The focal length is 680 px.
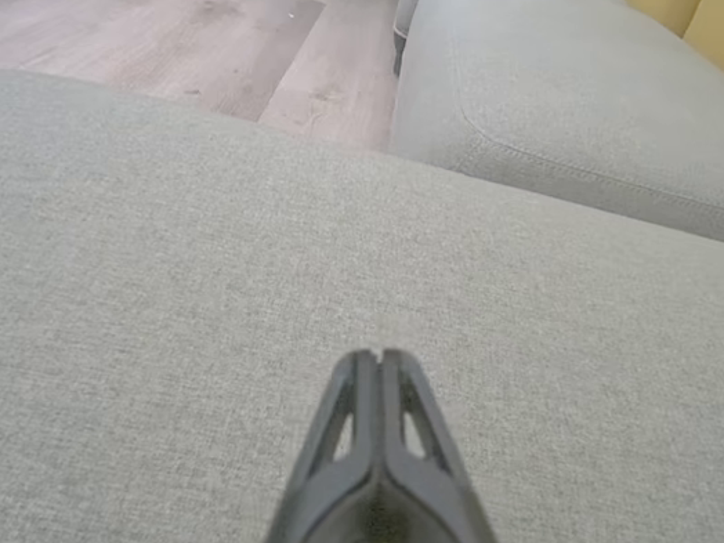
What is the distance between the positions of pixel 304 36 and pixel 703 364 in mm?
1849

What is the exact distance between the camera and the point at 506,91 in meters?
0.76

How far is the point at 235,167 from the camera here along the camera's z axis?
0.39m

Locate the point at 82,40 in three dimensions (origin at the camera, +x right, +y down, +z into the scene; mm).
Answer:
(-621, -512, 1534)

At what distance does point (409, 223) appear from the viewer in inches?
14.83

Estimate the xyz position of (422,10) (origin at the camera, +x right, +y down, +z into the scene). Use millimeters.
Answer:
(127, -547, 1446)

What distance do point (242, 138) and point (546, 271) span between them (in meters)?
0.21

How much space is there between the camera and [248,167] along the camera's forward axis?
1.300ft

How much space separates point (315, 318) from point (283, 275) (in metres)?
0.03

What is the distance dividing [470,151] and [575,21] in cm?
58.6

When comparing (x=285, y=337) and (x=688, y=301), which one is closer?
(x=285, y=337)

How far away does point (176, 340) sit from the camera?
25.7cm

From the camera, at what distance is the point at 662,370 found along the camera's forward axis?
30.8 cm

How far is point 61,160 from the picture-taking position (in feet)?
1.17

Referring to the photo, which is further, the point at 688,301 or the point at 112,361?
the point at 688,301

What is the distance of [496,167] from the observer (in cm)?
67.6

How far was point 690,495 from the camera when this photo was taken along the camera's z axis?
24.9 centimetres

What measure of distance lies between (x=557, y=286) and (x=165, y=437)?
0.716ft

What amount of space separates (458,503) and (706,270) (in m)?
0.41

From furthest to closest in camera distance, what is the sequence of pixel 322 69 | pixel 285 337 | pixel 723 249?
pixel 322 69
pixel 723 249
pixel 285 337

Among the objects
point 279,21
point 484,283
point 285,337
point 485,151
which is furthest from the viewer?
point 279,21

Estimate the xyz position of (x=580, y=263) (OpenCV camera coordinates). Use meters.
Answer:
(0.125, -0.005, 0.383)

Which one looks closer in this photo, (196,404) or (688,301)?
(196,404)
